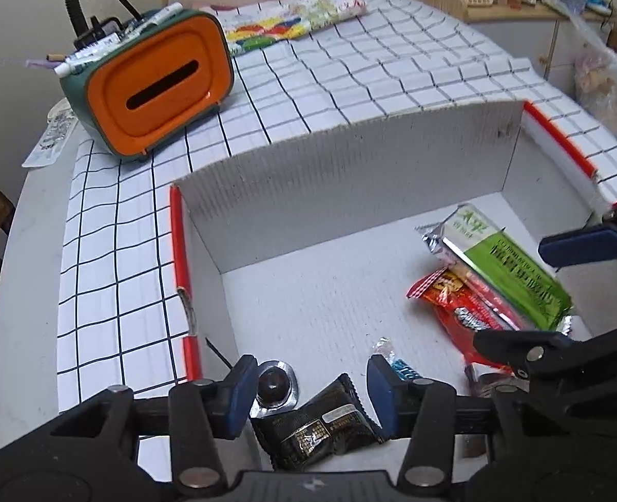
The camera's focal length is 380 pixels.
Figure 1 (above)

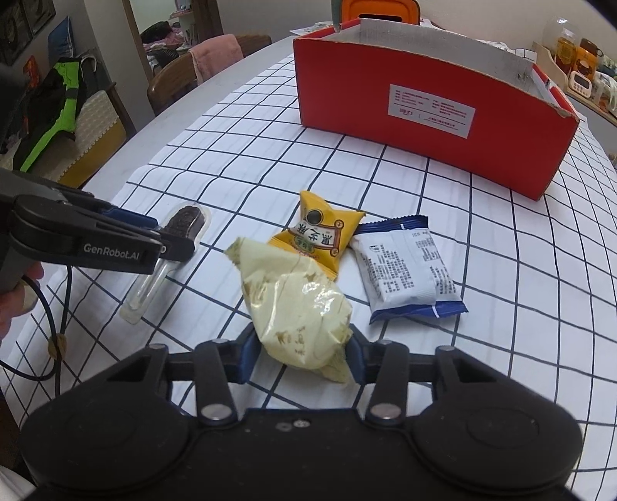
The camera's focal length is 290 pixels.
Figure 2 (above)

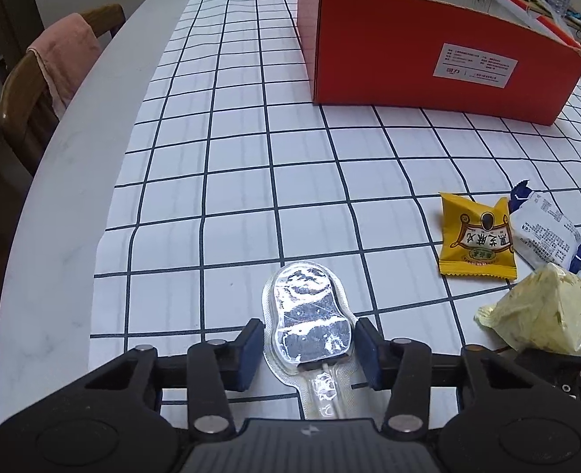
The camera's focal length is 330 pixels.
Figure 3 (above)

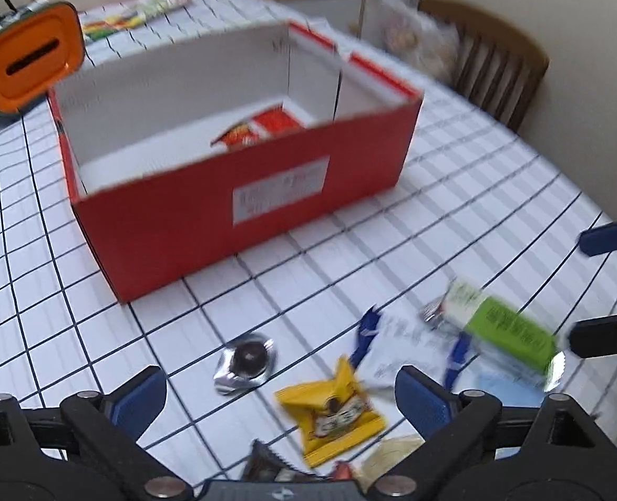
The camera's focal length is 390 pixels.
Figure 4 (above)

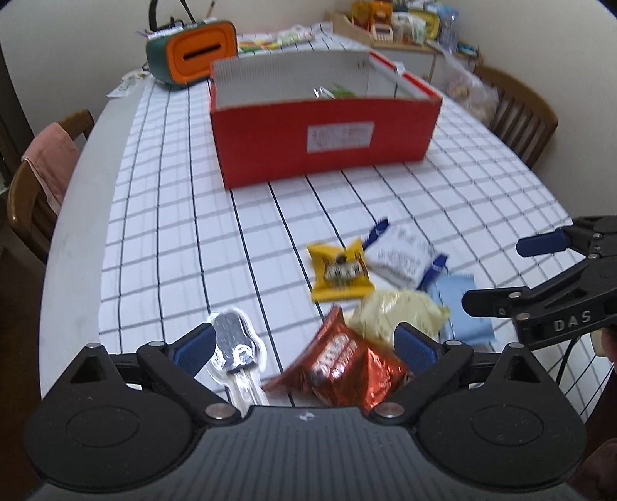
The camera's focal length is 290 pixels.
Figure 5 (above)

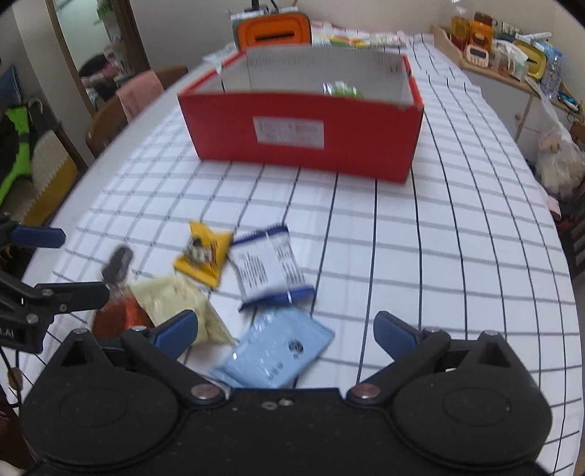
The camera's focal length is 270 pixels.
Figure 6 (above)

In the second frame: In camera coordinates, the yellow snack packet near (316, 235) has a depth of 19.3 cm.
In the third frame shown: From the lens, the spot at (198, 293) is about 18.3 cm away.
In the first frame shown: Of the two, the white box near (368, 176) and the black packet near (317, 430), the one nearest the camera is the black packet.
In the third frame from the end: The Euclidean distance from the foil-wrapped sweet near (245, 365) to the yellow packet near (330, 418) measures 7.0 cm.
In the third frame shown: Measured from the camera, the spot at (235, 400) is 15.0 cm away.
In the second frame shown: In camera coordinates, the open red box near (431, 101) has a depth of 20.9 cm.
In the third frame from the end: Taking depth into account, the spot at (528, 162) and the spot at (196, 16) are 69.0 cm apart.
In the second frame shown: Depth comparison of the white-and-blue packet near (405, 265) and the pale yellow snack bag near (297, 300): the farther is the white-and-blue packet.
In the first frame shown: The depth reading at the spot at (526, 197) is 29.9 cm.
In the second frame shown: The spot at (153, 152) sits 32.1 cm from the camera.
